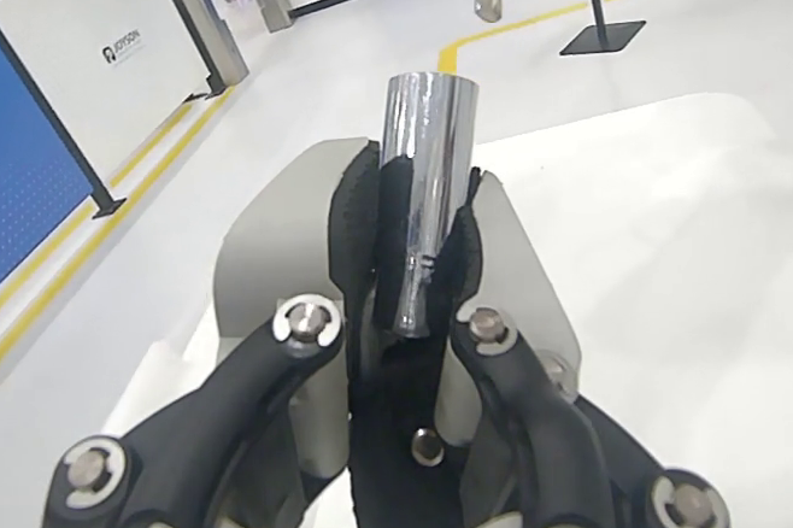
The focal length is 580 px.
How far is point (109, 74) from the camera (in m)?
3.09
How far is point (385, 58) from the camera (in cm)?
334.6
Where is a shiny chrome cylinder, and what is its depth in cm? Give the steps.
Location: (428, 125)
Edges: (411, 337), (433, 73)
Size in the image = sqrt((433 - 411)^2 + (337 - 73)^2) = 265 px
Physical size: about 5.1 cm
Distance = focal length * physical size / size in the image = 580 * 5.1 / 265 = 11.2 cm
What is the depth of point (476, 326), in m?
0.09
